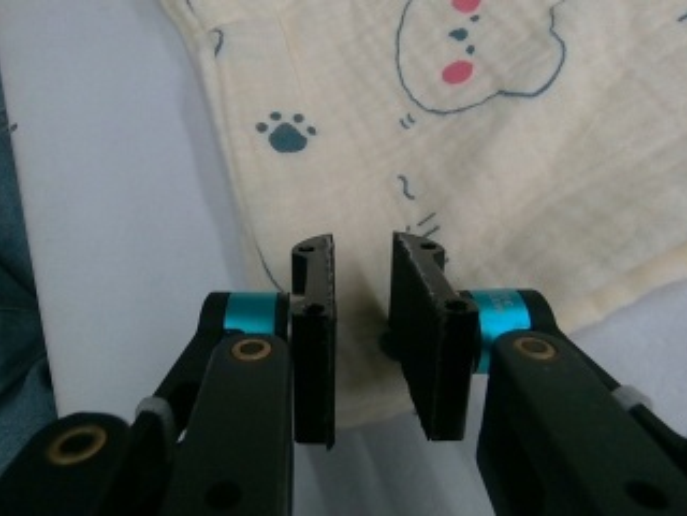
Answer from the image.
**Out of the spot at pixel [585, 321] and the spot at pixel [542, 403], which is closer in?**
The spot at pixel [542, 403]

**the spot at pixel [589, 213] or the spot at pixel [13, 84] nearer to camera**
The spot at pixel [589, 213]

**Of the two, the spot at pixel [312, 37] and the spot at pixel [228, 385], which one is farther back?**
The spot at pixel [312, 37]

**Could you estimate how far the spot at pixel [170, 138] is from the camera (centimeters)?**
14.3 centimeters

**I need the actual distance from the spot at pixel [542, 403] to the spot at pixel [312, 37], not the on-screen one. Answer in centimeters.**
13.6 centimeters

